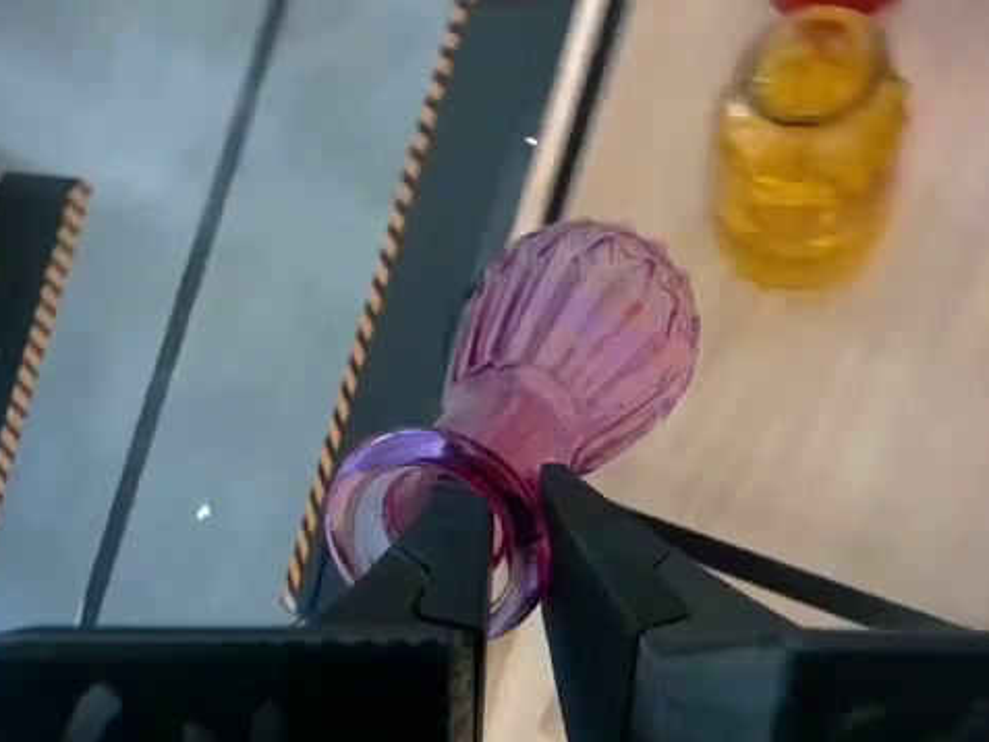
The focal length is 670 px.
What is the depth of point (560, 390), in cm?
13.5
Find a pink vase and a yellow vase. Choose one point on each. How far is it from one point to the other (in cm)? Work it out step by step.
Pink vase: pixel (575, 349), depth ≈ 14.2 cm
Yellow vase: pixel (811, 125), depth ≈ 18.9 cm
Difference across the image ≈ 10.0 cm
Depth difference = 18.9 - 14.2 = 4.7 cm
Total distance = √(difference across the image² + depth difference²) = √(10.0² + 4.7²) = 11.0 cm
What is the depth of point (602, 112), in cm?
32.0
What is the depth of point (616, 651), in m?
0.071
